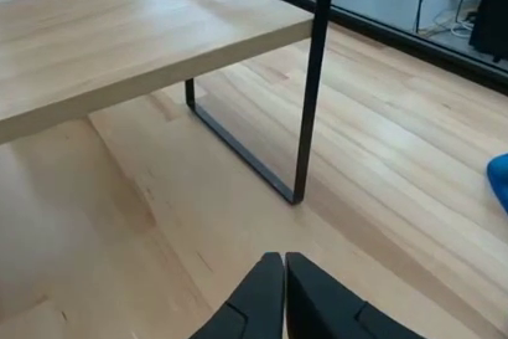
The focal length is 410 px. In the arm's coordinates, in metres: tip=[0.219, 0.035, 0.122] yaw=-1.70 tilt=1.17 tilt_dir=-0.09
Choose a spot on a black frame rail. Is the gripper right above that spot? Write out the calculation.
Black frame rail: pixel (293, 195)
Going straight down, the gripper lands: below the picture
Error right in the picture ≈ 0.014 m
Error up in the picture ≈ 0.179 m
Picture right, in the arm's axes = (cos(yaw), sin(yaw)) = (cos(-1.70), sin(-1.70)) = (-0.129, -0.992)
Picture up, in the arm's axes = (-sin(yaw), cos(yaw)) = (0.992, -0.129)
Move = error right × picture right + error up × picture up = 0.014 × (-0.129, -0.992) + 0.179 × (0.992, -0.129) = (0.176, -0.037) m
New position = tip + move = (0.219, 0.035) + (0.176, -0.037) = (0.395, -0.002) m
Length of the move = √(0.176² + (-0.037)²) = 0.180 m
Lined up (within 0.02 m)? 0.180 ≥ 0.02, so no
